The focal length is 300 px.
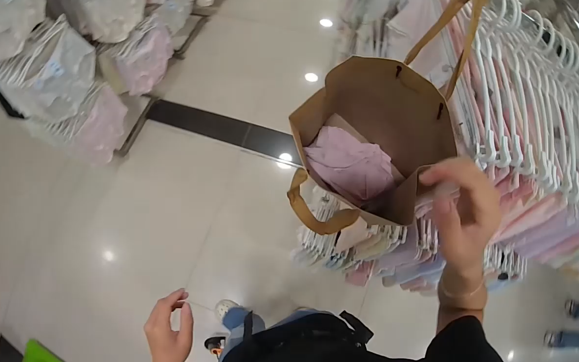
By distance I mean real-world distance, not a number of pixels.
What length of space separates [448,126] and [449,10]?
12.0 cm

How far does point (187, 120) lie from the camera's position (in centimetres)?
150.7

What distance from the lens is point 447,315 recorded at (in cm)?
34.1

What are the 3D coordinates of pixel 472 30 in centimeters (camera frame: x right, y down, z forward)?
(18.2, -13.4, 22.1)

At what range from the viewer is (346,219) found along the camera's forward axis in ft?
1.011

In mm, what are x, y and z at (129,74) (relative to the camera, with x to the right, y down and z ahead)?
(-653, -440, 1059)

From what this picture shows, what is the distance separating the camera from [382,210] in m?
0.473

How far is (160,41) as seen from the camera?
113.9cm

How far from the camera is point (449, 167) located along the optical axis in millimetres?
201

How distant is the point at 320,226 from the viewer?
382 millimetres

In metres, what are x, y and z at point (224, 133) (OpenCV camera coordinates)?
(-0.333, -0.245, 1.506)

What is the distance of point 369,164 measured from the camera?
47.0 centimetres

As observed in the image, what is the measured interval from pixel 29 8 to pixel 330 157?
0.844 m

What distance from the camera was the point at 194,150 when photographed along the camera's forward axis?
1.420 metres

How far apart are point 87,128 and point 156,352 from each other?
1.022 meters

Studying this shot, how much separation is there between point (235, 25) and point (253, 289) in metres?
1.581
